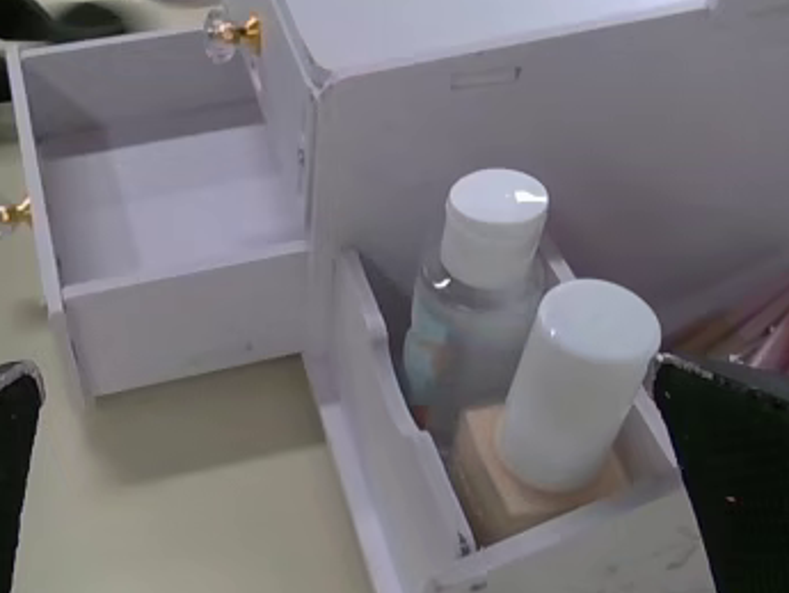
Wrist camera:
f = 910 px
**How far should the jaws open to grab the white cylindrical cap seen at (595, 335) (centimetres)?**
2.3 cm.

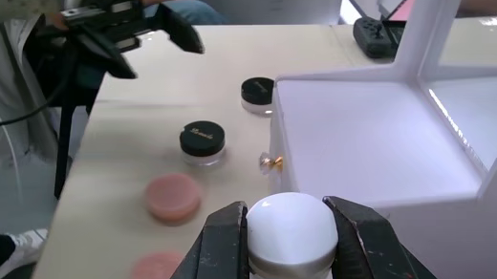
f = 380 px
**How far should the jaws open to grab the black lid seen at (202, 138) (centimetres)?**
4.9 cm.

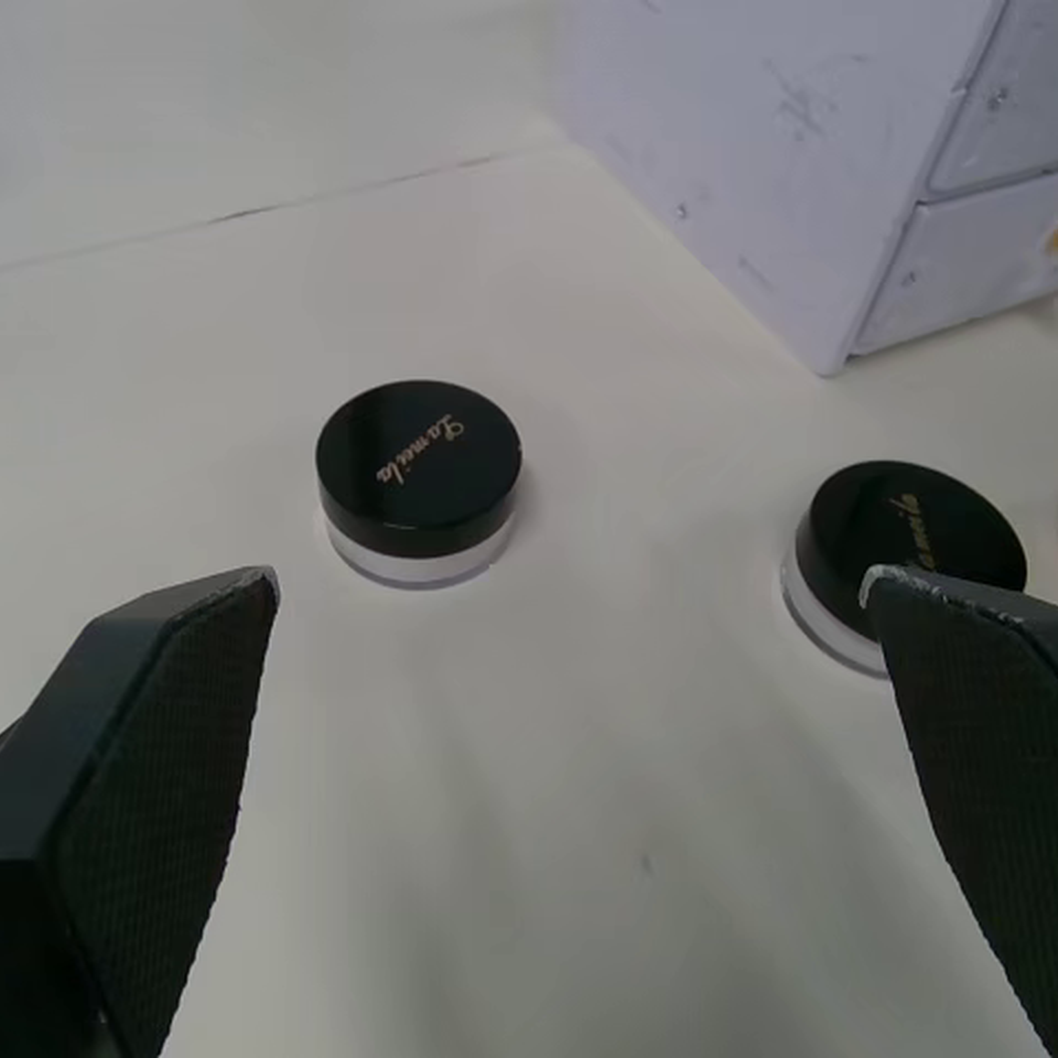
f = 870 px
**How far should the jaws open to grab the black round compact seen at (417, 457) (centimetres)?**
4.8 cm.

